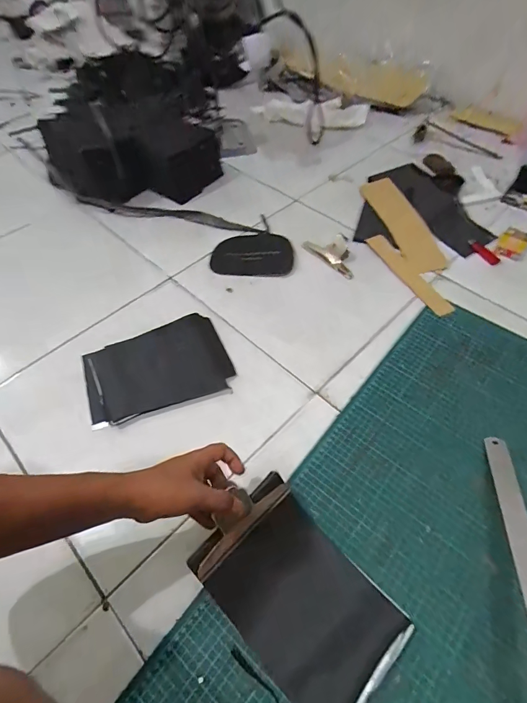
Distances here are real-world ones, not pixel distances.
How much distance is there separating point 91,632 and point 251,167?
1079mm

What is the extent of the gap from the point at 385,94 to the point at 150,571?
1.654m

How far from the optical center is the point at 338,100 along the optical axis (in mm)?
1217

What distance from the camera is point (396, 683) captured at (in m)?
0.399

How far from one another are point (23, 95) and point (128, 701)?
5.512ft

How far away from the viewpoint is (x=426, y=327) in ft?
2.256

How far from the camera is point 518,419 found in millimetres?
579

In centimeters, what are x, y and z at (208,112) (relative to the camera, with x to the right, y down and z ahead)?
(-17.9, -77.1, 118.4)

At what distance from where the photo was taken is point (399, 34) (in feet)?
4.050

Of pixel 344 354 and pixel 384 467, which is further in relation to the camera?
pixel 344 354

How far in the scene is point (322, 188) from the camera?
98.5 cm

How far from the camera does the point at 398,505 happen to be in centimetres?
50.6

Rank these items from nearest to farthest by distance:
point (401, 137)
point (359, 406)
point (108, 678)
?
1. point (108, 678)
2. point (359, 406)
3. point (401, 137)

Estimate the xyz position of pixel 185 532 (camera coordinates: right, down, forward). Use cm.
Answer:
(-10.4, 24.2, 49.1)

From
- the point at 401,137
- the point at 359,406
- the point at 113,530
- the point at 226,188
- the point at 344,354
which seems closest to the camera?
the point at 113,530

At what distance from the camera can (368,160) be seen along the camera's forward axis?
109.8 centimetres

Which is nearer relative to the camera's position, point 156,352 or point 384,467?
point 384,467

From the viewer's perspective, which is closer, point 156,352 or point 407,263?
point 156,352

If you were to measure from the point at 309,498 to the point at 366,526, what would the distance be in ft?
0.265

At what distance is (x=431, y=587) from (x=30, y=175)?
1315 millimetres

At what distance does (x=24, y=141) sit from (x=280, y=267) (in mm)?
983

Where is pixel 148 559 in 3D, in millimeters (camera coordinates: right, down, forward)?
(-149, 269, 476)

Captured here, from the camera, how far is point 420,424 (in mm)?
581
